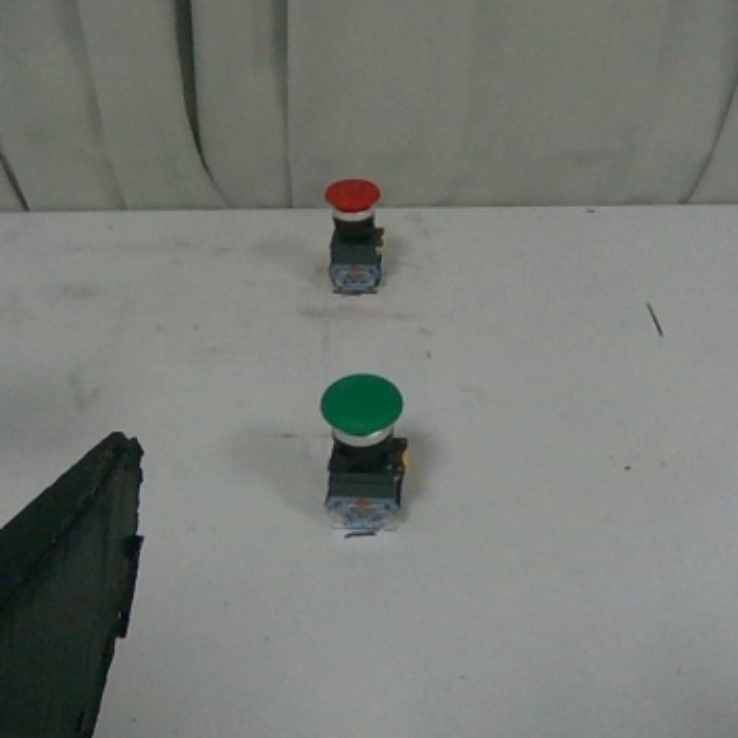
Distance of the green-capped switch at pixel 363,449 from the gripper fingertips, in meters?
0.290
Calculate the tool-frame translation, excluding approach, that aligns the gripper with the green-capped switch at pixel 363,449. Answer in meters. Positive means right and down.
[-0.016, 0.201]
